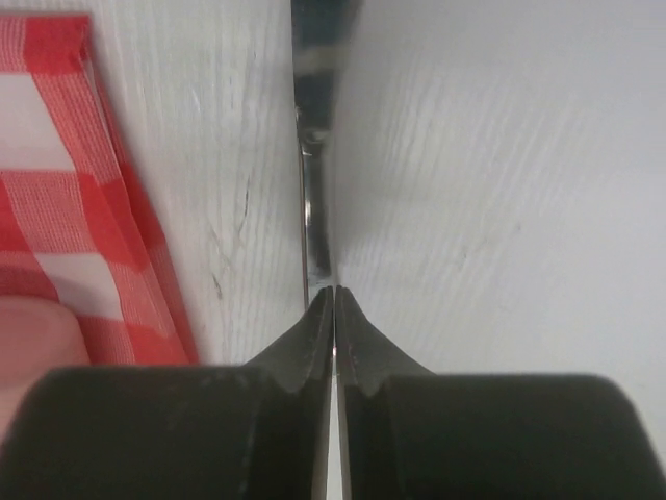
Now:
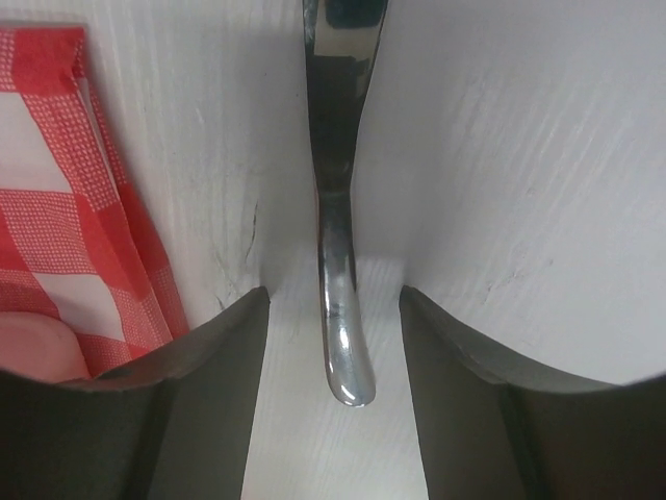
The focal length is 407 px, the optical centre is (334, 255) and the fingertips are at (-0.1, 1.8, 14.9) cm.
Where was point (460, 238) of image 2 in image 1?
[436, 205]
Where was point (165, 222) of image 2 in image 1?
[162, 200]
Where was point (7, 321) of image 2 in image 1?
[7, 305]
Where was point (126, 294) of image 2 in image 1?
[126, 269]
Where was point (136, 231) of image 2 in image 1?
[136, 208]
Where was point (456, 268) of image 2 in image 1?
[434, 235]
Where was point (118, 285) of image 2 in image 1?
[118, 261]
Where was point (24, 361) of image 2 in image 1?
[26, 342]
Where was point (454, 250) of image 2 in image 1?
[431, 217]
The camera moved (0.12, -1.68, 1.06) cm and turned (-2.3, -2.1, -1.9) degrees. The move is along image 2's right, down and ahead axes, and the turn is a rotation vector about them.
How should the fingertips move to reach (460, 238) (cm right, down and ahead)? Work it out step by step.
Match in image 1: (436, 205)
Lens distortion: small
With the camera's turn undone = (436, 205) rotated by (2.3, 2.1, 1.9) degrees = (455, 191)
Parallax in y = 191 - 238 = -47 px
Pixels from centre = 191 - 255 = -64 px
Depth = (focal length * move down - pixels from centre * move ahead) / parallax = (407 * (-1.68) - (-64) * 1.06) / (-47) = (-683.76 - (-67.84)) / (-47) = -615.92 / (-47) = 13.1 cm
Right of the camera = (x - centre x) * depth / focal length = (460 - 334) * 13.1 / 407 = 4.1 cm
Down from the camera = (y - centre y) * depth / focal length = (238 - 255) * 13.1 / 407 = -0.5 cm
Offset = (right, down, depth) - fingertips = (4.1, -0.5, 13.1) - (-0.1, 1.8, 14.9) = (4.2, -2.3, -1.8) cm
If I closed now, would that point be between the fingertips? no
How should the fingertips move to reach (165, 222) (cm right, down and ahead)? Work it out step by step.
Match in image 1: (162, 200)
Lens distortion: small
With the camera's turn undone = (162, 200) rotated by (2.3, 2.1, 1.9) degrees = (180, 179)
Parallax in y = 179 - 222 = -43 px
Pixels from centre = 179 - 255 = -76 px
Depth = (focal length * move down - pixels from centre * move ahead) / parallax = (407 * (-1.68) - (-76) * 1.06) / (-43) = (-683.76 - (-80.56)) / (-43) = -603.2 / (-43) = 14.0 cm
Right of the camera = (x - centre x) * depth / focal length = (165 - 334) * 14.0 / 407 = -5.8 cm
Down from the camera = (y - centre y) * depth / focal length = (222 - 255) * 14.0 / 407 = -1.1 cm
Offset = (right, down, depth) - fingertips = (-5.8, -1.1, 14.0) - (-0.1, 1.8, 14.9) = (-5.7, -2.9, -0.9) cm
If I closed now, would that point be between the fingertips? no
